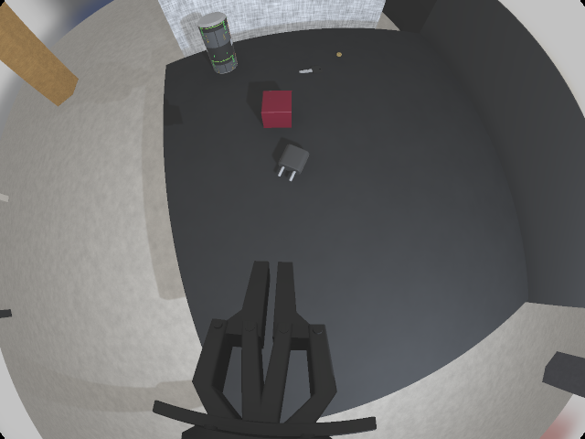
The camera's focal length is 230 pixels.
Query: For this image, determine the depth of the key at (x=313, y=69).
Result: 39.0 cm
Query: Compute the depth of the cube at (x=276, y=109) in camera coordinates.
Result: 32.2 cm
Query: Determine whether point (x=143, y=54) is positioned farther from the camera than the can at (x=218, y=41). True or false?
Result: true
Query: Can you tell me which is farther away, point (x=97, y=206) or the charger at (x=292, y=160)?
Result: point (x=97, y=206)
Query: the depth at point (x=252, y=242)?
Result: 33.7 cm
